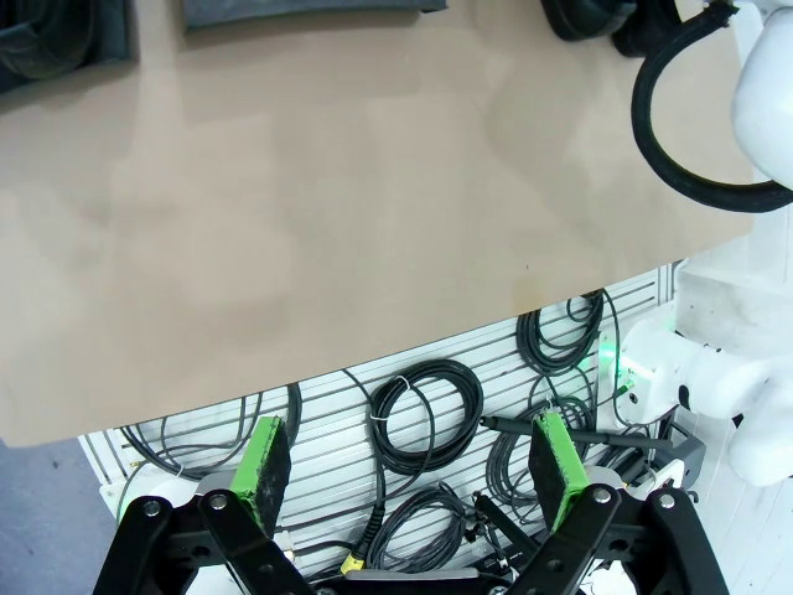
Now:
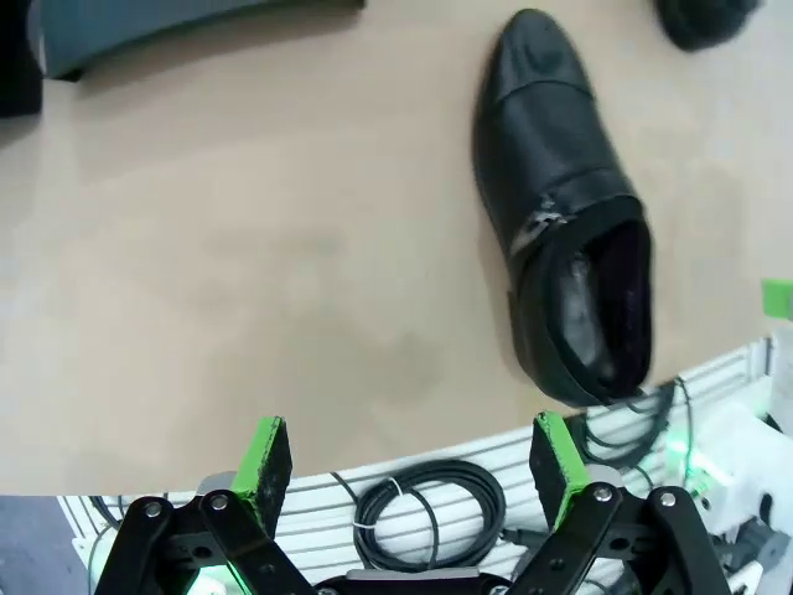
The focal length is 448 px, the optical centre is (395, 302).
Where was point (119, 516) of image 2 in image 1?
[156, 447]
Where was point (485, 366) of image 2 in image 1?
[493, 269]
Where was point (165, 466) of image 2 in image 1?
[257, 364]
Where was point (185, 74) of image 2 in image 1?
[286, 44]
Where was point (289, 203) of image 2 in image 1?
[369, 150]
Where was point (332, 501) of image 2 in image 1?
[350, 402]
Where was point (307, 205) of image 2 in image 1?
[382, 152]
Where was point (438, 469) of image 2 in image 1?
[432, 366]
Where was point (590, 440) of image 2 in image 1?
[541, 343]
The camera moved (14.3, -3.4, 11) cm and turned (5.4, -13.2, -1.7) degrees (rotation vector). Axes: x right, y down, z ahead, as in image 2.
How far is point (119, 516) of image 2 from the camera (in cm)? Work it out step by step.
Match in image 1: (156, 447)
Lens distortion: too large to triangulate
Estimated depth ≈ 42.3 cm
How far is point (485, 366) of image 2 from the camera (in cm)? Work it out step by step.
Match in image 1: (493, 269)
Lens distortion: small
With the camera's turn undone = (493, 269) rotated by (-5.4, 13.2, 1.7) degrees = (609, 315)
Parallax in x = 609 - 485 = 124 px
Pixels from centre = 609 - 395 = 214 px
Depth = (focal length · move right - pixels from centre · move ahead) / parallax = (448 · 14.3 - 214 · 11) / 124 = (6406.4 - 2354) / 124 = 4052.4 / 124 = 32.7 cm
